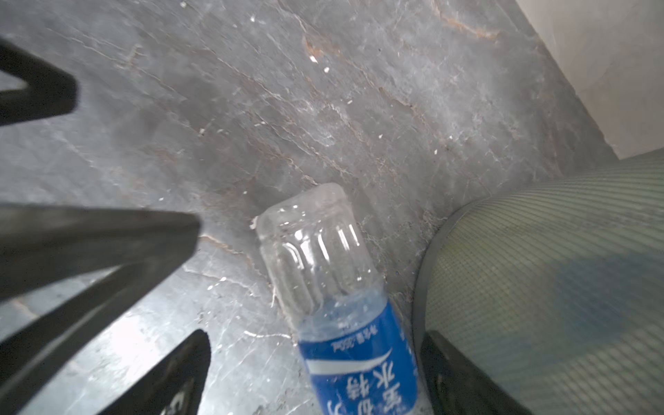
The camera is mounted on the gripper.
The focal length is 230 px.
[request] In the end effector frame, what up/down move lines me up with the blue label? Use cm. Just the number. Positive means up.
[reply] -3.4
[request] How big is the gap between the gripper tips and the blue-labelled bottle? Use cm. Just the number.
[reply] 3.4
[request] Quick one: lateral offset from the jaws to the blue label? Use cm. Just the number. Use signs: + is left.
[reply] -2.4
